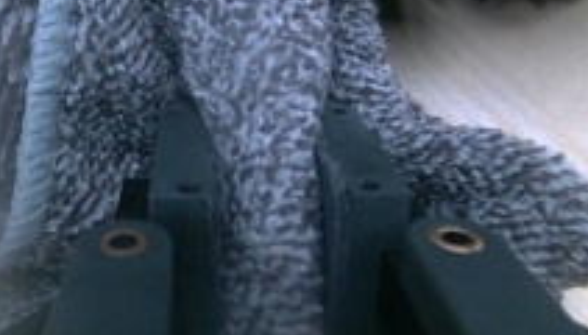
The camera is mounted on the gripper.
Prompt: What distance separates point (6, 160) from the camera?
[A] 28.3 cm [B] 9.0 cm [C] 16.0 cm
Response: [B]

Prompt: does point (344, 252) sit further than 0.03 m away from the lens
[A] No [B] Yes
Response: [B]

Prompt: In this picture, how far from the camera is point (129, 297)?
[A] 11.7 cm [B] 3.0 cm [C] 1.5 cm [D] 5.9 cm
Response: [D]

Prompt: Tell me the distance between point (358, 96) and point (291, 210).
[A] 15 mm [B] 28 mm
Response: [B]

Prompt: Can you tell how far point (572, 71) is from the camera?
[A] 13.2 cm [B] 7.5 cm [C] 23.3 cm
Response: [A]

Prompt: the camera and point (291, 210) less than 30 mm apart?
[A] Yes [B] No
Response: [B]

